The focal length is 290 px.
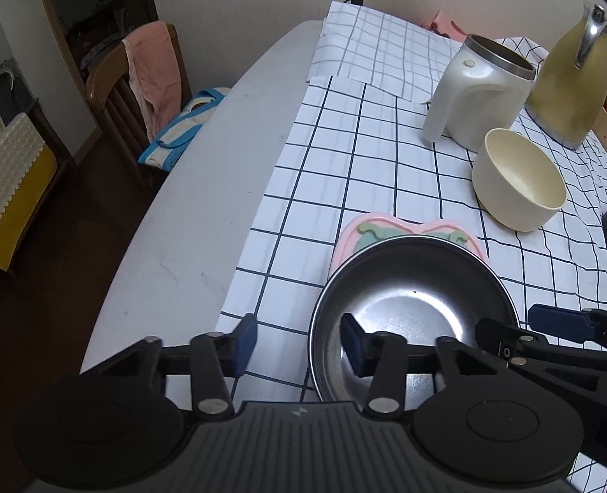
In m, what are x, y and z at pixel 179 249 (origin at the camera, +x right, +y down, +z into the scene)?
(-0.107, 0.002, 0.235)

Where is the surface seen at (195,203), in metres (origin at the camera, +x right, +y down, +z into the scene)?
(-0.101, -0.041, 0.260)

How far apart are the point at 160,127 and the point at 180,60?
0.800 feet

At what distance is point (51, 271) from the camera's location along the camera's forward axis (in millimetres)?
980

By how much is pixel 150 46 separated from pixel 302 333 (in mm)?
821

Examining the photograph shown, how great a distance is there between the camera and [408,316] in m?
0.171

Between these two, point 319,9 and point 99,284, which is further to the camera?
point 99,284

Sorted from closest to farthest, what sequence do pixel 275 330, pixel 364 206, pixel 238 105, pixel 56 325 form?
pixel 275 330
pixel 364 206
pixel 238 105
pixel 56 325

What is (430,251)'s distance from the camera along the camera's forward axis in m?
0.160

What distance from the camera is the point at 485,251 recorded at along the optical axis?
9.07 inches

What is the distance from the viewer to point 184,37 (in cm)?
68.8

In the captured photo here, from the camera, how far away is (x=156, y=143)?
2.143ft

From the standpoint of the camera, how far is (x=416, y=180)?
0.272m

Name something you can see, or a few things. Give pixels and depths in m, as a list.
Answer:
- steel bowl (411, 303): 0.173 m
- checked cloth (341, 166): 0.280 m
- chair (119, 92): 0.552 m

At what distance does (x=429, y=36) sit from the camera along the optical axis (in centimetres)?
41.0

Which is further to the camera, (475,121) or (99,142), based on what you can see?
(99,142)

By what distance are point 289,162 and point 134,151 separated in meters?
0.557

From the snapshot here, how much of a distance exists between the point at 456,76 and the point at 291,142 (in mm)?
188
